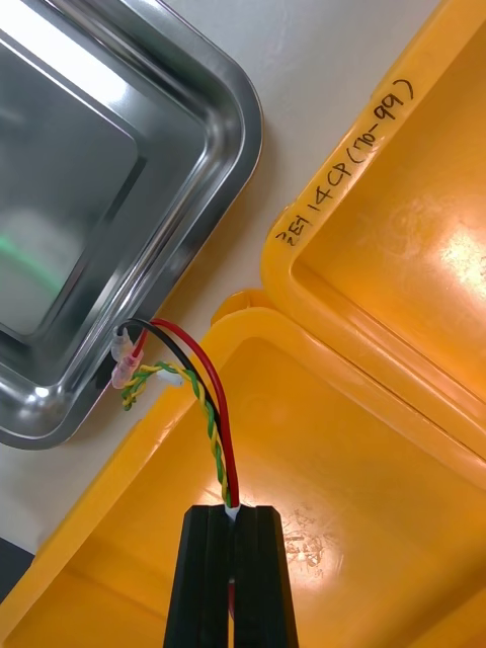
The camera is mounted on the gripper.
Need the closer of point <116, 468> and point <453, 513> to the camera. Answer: point <116, 468>
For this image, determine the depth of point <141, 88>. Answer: 8.4 inches
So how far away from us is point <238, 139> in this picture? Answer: 7.7 inches
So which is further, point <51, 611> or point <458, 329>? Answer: point <51, 611>
